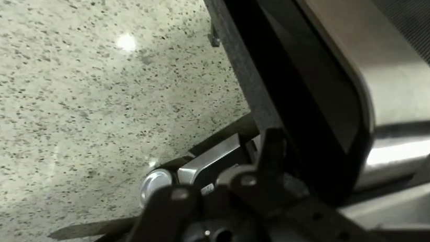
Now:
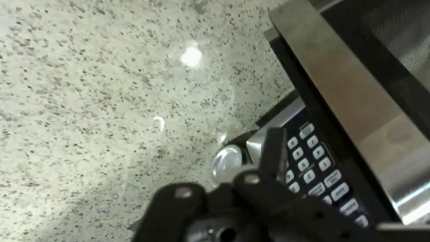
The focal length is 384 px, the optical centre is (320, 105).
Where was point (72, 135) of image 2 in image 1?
[0, 158]
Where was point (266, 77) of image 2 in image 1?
[203, 115]
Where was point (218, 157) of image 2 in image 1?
[149, 178]
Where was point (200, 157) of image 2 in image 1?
[130, 177]
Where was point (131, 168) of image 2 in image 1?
[58, 186]
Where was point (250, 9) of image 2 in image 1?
[195, 62]
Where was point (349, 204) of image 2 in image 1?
out of view
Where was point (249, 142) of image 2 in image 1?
[181, 168]
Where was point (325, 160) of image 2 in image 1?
hidden
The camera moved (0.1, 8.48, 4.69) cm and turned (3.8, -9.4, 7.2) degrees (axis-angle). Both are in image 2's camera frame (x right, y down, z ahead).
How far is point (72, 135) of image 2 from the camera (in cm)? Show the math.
In image 1: (0, 158)
Lens distortion: small
Without the rotation = (0, 158) rotated by (-3.8, 9.4, -7.2) degrees = (101, 209)
Disparity in y = 209 − 135 = 74 px
Pixels from centre = 209 − 105 = 104 px
Depth = (focal length × move down − pixels from centre × move ahead) / disparity = (384 × 8.48 − 104 × 4.69) / 74 = (3256.32 − 487.76) / 74 = 2768.56 / 74 = 37.4 cm
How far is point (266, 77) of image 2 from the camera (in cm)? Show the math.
In image 1: (203, 115)
Lens distortion: small
Without the rotation = (203, 115) rotated by (-3.8, 9.4, -7.2) degrees = (272, 150)
Disparity in y = 150 − 77 = 73 px
Pixels from centre = 150 − 105 = 45 px
Depth = (focal length × move down − pixels from centre × move ahead) / disparity = (384 × 8.48 − 45 × 4.69) / 73 = (3256.32 − 211.05) / 73 = 3045.27 / 73 = 41.7 cm
